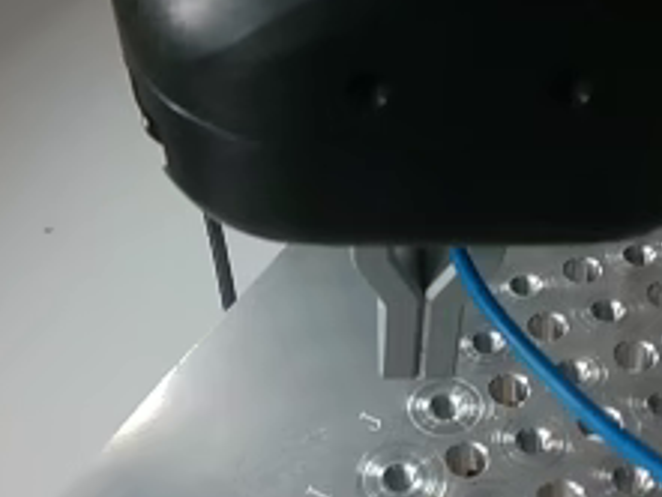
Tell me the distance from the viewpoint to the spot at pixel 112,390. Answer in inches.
43.1 in
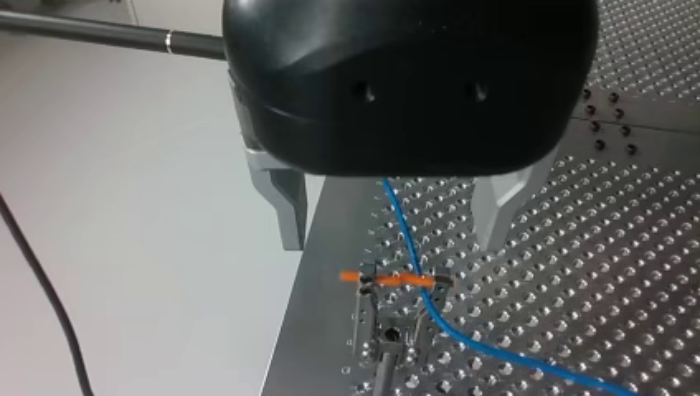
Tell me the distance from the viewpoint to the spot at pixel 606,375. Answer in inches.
13.1 in
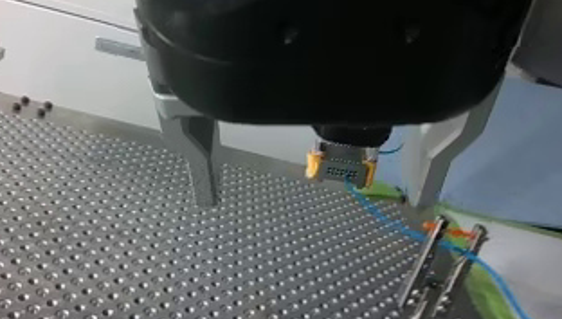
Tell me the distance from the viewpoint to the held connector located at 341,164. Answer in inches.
20.2 in
